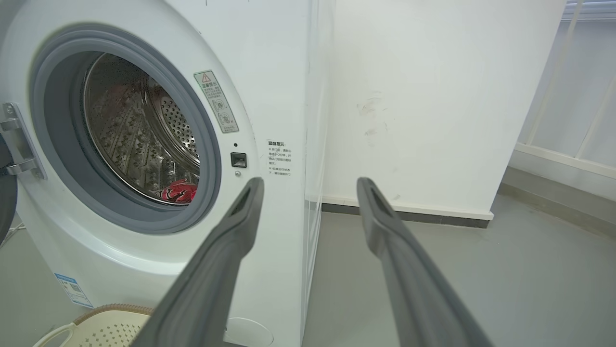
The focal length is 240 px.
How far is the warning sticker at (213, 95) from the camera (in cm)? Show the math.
True size ~ 8.3 cm
Edge pixels: (202, 72), (232, 131)
Size in the image = sqrt((232 - 202)**2 + (131 - 72)**2) = 66 px
Distance from the camera = focal length * true size / size in the image = 240 * 8.3 / 66 = 30.2 cm
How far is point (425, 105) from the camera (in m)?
0.832
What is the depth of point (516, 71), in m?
0.745
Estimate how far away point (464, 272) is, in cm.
76.5
